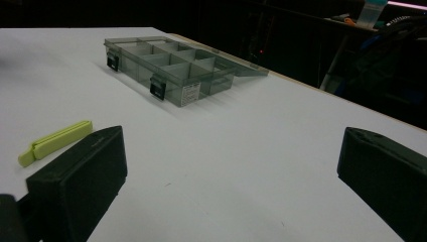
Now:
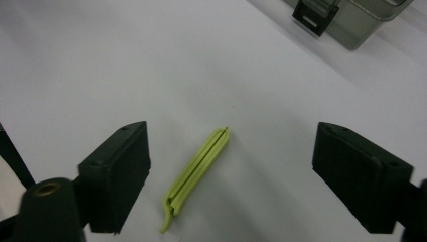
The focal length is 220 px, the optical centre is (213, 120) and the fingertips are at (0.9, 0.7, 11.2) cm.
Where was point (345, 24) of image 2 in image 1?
[175, 96]
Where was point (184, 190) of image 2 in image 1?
[48, 140]
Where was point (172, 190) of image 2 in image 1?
[39, 140]
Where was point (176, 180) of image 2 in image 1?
[45, 136]
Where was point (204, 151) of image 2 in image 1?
[71, 126]
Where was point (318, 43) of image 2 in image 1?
[162, 104]
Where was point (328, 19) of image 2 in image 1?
[163, 89]
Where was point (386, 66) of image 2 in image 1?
[196, 114]
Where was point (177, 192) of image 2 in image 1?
[42, 141]
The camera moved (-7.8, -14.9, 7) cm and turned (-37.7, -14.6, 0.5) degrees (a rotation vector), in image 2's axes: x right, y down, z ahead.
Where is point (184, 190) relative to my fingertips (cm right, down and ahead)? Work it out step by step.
Match in image 1: (48, 140)
Lens distortion: small
With the camera's turn undone = (48, 140) rotated by (37.7, 14.6, -0.5) degrees = (105, -10)
Disparity in y = -10 − 190 = -200 px
Pixels from centre = -10 − 120 = -130 px
Depth = (focal length × move down − pixels from centre × move ahead) ÷ disparity = (220 × (-14.9) − (-130) × 7) ÷ (-200) = (-3278 − (-910)) ÷ (-200) = -2368 ÷ (-200) = 11.8 cm
Right of the camera = (x − centre x) × depth ÷ focal length = (184 − 213) × 11.8 ÷ 220 = -1.6 cm
Down from the camera = (y − centre y) × depth ÷ focal length = (190 − 120) × 11.8 ÷ 220 = 3.8 cm
Offset = (right, down, depth) − fingertips = (-1.6, 3.8, 11.8) − (0.9, 0.7, 11.2) = (-2.5, 3.1, 0.6) cm
If I closed now, would that point be between the fingertips? no
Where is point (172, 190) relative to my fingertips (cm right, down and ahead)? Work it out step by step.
Match in image 1: (39, 140)
Lens distortion: small
With the camera's turn undone = (39, 140) rotated by (37.7, 14.6, -0.5) degrees = (98, -10)
Disparity in y = -10 − 190 = -200 px
Pixels from centre = -10 − 120 = -130 px
Depth = (focal length × move down − pixels from centre × move ahead) ÷ disparity = (220 × (-14.9) − (-130) × 7) ÷ (-200) = (-3278 − (-910)) ÷ (-200) = -2368 ÷ (-200) = 11.8 cm
Right of the camera = (x − centre x) × depth ÷ focal length = (172 − 213) × 11.8 ÷ 220 = -2.2 cm
Down from the camera = (y − centre y) × depth ÷ focal length = (190 − 120) × 11.8 ÷ 220 = 3.8 cm
Offset = (right, down, depth) − fingertips = (-2.2, 3.8, 11.8) − (0.9, 0.7, 11.2) = (-3.1, 3.1, 0.6) cm
If I closed now, would that point be between the fingertips? no
